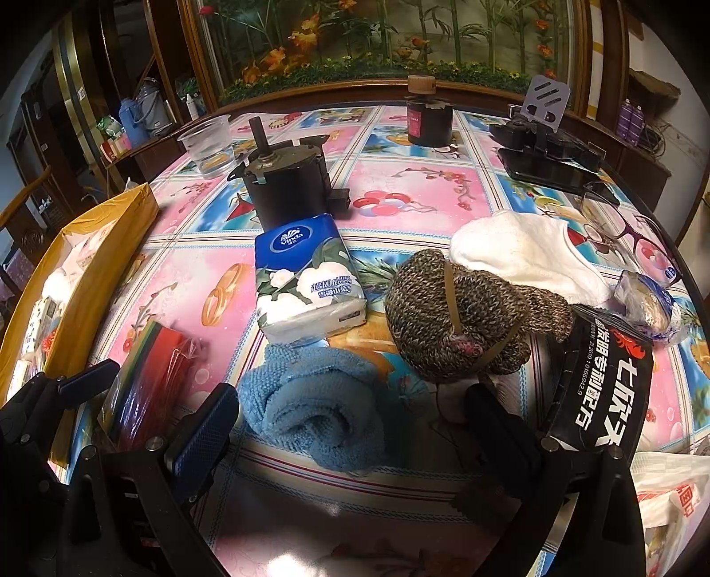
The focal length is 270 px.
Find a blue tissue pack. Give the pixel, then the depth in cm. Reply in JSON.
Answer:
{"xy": [306, 275], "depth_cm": 13.6}

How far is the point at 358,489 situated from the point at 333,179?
0.830ft

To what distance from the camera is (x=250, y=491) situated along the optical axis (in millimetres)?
97

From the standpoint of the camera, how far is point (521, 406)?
10.5 centimetres

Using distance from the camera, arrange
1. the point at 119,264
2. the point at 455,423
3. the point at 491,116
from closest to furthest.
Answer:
the point at 455,423
the point at 119,264
the point at 491,116

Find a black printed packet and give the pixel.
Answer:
(608, 382)

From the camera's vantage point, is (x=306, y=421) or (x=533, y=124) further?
(x=533, y=124)

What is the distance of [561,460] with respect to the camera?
1.97 inches

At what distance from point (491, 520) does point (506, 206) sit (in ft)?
0.74

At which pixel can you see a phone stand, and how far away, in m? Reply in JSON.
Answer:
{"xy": [544, 129], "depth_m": 0.227}

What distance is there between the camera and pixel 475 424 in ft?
0.29

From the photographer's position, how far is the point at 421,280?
0.10 metres

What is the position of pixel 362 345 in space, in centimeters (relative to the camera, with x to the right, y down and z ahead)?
(0.6, 2.0, 13.7)

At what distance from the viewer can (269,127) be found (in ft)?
1.42

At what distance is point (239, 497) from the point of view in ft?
0.31

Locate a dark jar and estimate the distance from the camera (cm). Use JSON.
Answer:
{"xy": [429, 120], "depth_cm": 25.6}

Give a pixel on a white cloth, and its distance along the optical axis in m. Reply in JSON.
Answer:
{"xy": [524, 258], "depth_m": 0.130}

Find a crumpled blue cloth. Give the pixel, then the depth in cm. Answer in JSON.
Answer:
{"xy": [320, 413], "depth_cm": 8.3}

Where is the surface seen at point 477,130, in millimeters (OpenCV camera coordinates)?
(199, -276, 328)

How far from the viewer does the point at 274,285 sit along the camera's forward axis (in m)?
0.14

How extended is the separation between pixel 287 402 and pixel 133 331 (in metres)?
0.17

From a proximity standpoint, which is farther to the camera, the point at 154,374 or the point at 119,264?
the point at 119,264

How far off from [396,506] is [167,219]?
1.134 ft
